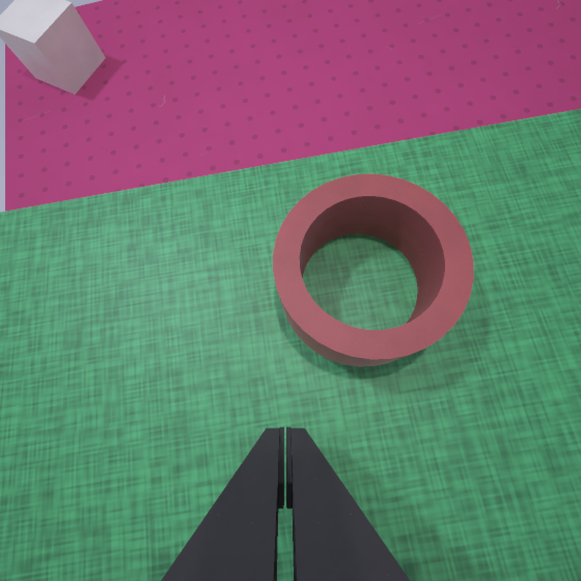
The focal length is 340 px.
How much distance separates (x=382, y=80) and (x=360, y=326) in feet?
0.67

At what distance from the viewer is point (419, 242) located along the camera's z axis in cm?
20.3

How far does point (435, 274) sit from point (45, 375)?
251 mm

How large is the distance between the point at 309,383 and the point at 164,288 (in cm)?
11.7

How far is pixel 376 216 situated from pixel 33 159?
0.27 m

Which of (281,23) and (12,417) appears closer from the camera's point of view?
(12,417)

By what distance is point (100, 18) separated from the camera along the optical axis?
317 millimetres

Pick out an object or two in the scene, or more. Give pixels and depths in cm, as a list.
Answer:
- block [51,42]: 25.8 cm

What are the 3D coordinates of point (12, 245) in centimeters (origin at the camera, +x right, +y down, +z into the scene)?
(-20.4, -3.3, 25.1)

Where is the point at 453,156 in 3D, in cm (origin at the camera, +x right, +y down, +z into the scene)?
(12.0, -9.9, 25.1)

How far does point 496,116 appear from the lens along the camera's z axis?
260 mm

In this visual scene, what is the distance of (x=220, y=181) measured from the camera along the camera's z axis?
0.26 m

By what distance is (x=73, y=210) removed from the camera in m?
0.26

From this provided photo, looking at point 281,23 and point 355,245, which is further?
point 281,23

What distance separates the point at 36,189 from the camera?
266 mm

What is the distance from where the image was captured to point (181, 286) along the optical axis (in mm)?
234

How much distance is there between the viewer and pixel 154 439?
8.12 inches

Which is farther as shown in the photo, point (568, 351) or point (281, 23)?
point (281, 23)
